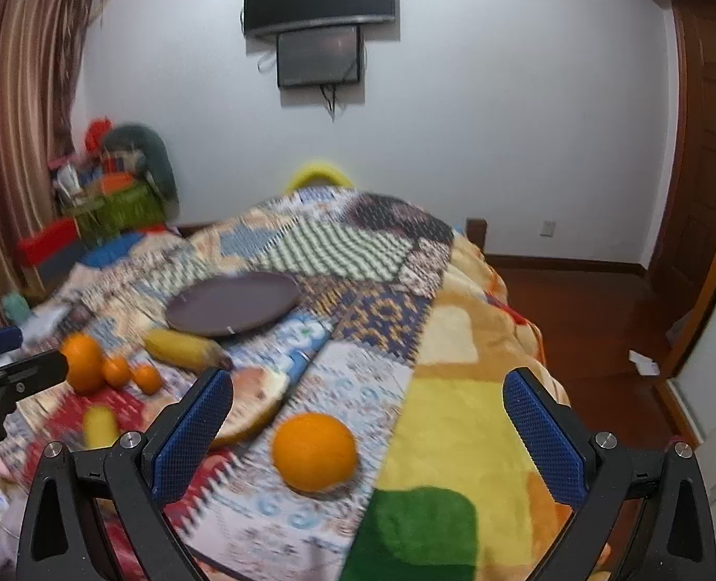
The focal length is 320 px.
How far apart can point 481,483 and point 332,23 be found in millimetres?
1615

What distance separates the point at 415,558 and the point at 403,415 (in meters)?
0.138

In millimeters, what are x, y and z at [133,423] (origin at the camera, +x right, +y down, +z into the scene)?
(-215, 128, 235)

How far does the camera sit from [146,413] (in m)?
0.249

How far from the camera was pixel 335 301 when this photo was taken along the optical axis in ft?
1.414

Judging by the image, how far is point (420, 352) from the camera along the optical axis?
36.4 centimetres

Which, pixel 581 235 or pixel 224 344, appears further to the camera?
pixel 581 235

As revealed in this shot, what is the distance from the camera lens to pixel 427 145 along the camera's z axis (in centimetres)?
141.4

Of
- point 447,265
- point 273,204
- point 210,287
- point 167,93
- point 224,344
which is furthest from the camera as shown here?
point 167,93

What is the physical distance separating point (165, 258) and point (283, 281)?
295mm

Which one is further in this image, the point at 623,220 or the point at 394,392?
the point at 623,220

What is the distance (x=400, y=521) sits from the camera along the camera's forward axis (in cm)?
19.1

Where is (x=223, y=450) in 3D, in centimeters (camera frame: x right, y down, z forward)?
(-11.0, 13.0, 22.4)

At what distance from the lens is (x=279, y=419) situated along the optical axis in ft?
0.868

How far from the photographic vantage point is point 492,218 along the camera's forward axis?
1576mm

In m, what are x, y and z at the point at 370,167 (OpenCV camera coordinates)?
(0.057, -0.599, 1.506)

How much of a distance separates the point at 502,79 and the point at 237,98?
1309mm

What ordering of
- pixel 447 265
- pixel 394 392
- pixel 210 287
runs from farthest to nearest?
pixel 447 265 → pixel 210 287 → pixel 394 392

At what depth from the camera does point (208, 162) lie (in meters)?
1.538

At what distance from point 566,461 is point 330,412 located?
9.13 inches

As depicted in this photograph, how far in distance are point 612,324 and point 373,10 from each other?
185.0 centimetres

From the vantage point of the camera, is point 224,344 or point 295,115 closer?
point 224,344

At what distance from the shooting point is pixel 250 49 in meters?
1.208
